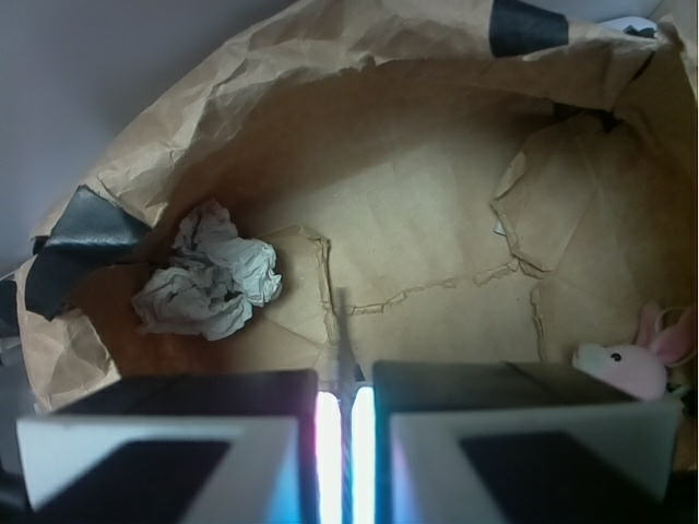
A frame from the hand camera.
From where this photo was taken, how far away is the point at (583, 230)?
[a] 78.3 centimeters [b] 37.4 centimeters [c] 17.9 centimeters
c
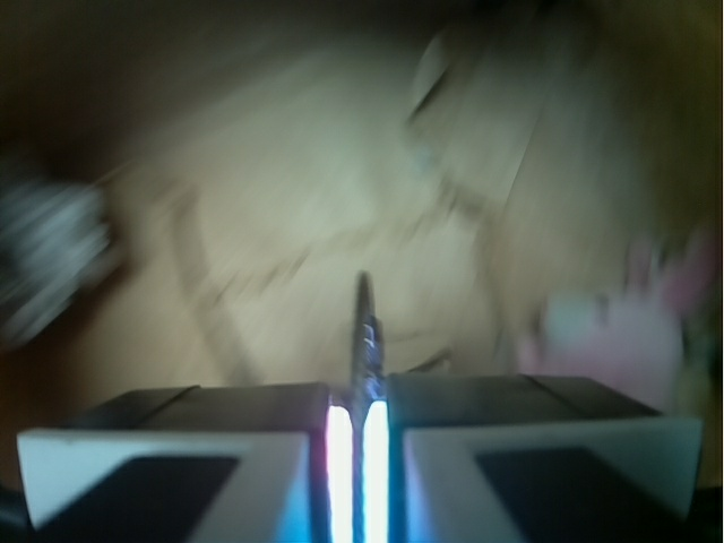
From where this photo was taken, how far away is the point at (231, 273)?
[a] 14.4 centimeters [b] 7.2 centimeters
a
